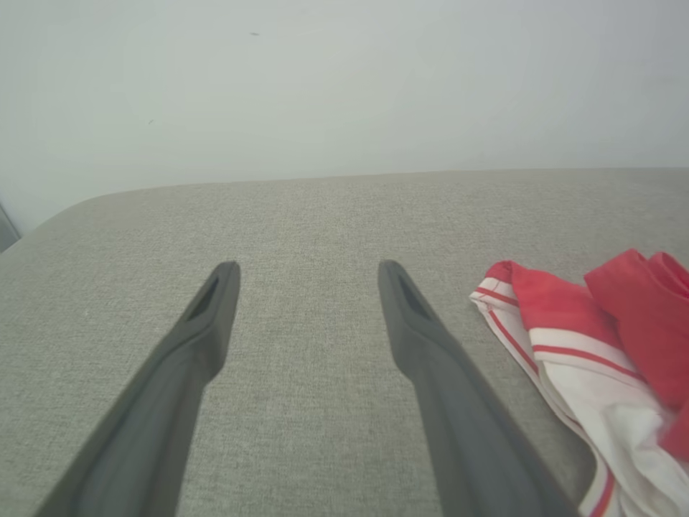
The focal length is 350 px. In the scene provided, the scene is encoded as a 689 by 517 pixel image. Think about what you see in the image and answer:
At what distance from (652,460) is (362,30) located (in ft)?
1.891

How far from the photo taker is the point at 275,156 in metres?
0.631

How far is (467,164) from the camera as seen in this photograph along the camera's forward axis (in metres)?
0.639

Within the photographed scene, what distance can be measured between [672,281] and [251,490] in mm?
217

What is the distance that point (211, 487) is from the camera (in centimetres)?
16.6

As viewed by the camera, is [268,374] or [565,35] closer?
[268,374]

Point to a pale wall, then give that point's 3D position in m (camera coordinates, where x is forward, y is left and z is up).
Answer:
(323, 86), at (0.562, 0.034, 0.283)

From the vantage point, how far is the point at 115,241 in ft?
1.117

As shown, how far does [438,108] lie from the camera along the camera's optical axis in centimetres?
58.4

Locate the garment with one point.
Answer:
[581,359]

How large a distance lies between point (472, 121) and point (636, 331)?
0.508 m

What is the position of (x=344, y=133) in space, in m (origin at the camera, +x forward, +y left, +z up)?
(0.608, 0.000, 0.219)

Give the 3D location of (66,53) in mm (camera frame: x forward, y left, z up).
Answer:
(522, 460, 340)

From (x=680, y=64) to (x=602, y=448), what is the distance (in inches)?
27.51

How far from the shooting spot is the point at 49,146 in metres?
0.618

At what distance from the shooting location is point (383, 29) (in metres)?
0.515

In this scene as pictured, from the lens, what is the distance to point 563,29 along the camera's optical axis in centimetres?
51.8

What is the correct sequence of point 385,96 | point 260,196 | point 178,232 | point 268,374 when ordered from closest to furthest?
point 268,374, point 178,232, point 260,196, point 385,96

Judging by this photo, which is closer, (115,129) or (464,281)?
(464,281)
